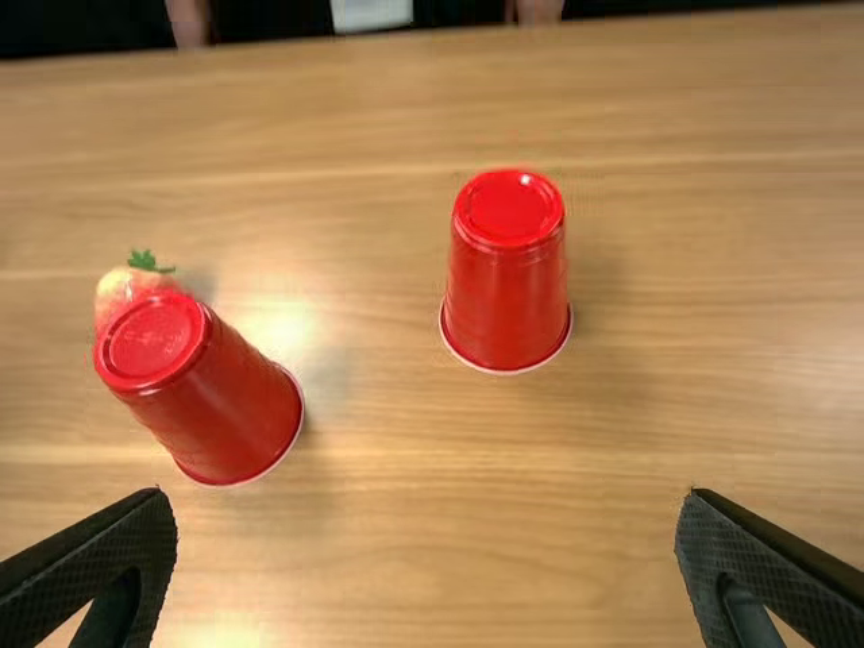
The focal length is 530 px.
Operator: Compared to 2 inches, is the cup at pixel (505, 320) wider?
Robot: Yep.
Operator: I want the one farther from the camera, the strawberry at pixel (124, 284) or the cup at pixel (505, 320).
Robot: The strawberry is further away.
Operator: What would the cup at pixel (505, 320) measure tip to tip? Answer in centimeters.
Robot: Maybe 13.6 centimeters.
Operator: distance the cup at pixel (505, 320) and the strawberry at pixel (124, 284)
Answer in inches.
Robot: ~10.9 inches
